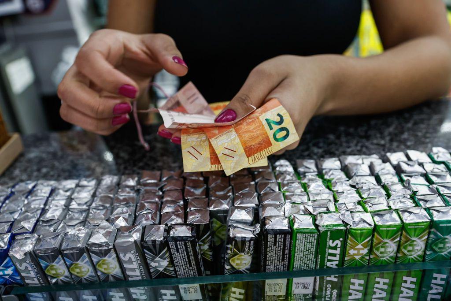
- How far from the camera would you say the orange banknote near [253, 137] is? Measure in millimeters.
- 581 mm
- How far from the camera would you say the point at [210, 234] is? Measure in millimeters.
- 539 mm
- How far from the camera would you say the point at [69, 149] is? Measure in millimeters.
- 802 mm
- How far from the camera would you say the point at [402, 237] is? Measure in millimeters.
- 511 mm
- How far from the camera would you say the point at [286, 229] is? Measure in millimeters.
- 507 mm
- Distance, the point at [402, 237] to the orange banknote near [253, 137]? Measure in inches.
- 7.7 in
